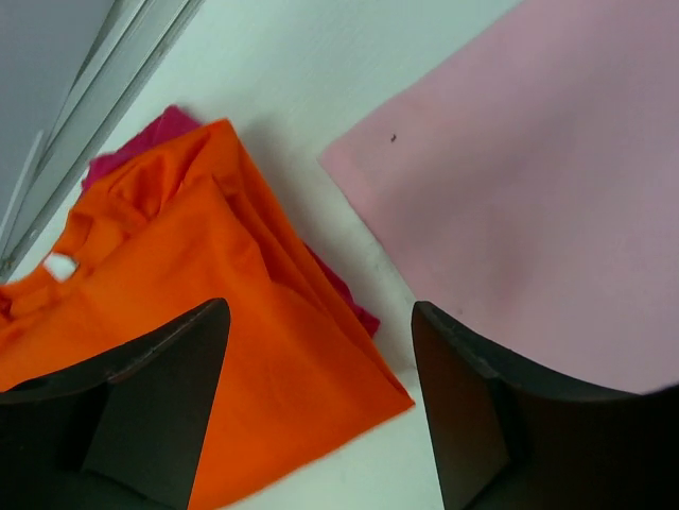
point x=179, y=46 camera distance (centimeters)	29.1
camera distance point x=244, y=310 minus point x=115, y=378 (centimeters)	14.5
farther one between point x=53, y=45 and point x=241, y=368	point x=53, y=45
